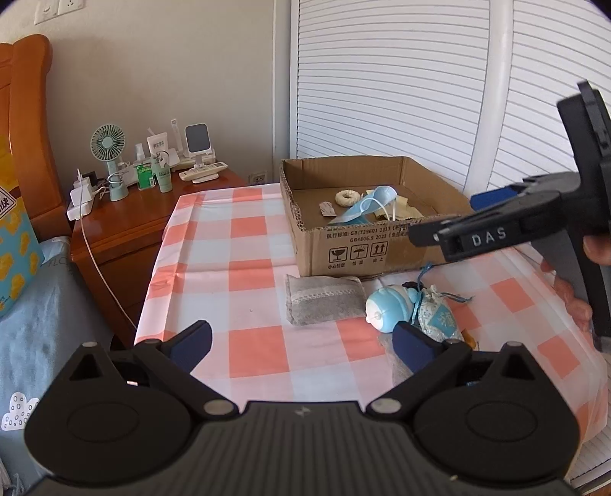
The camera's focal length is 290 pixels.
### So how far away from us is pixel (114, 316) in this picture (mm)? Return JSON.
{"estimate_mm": 594}

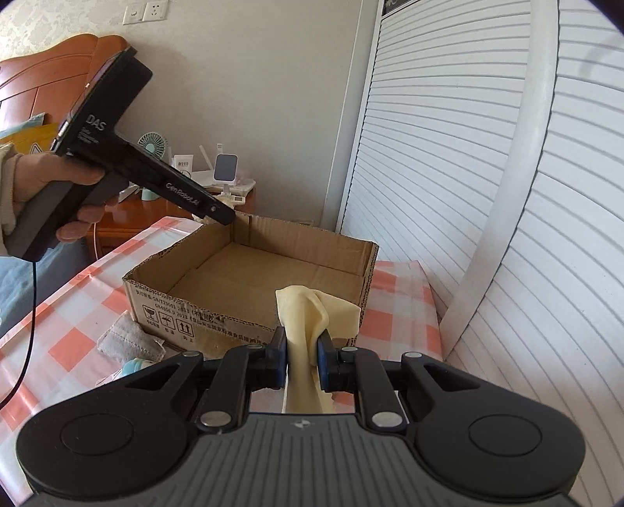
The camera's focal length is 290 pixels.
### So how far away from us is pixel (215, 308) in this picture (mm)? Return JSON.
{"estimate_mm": 353}

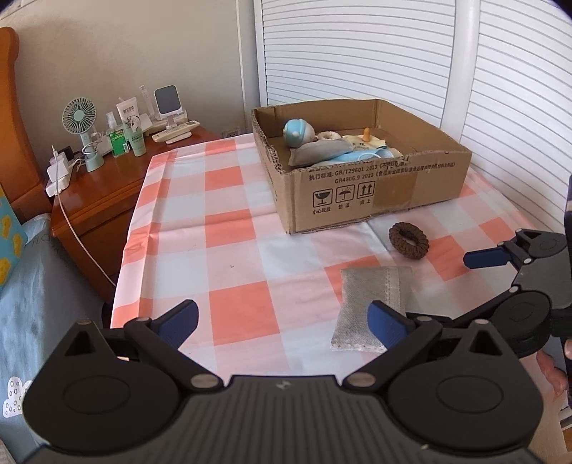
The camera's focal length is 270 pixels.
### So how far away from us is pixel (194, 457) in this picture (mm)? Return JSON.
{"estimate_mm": 35}

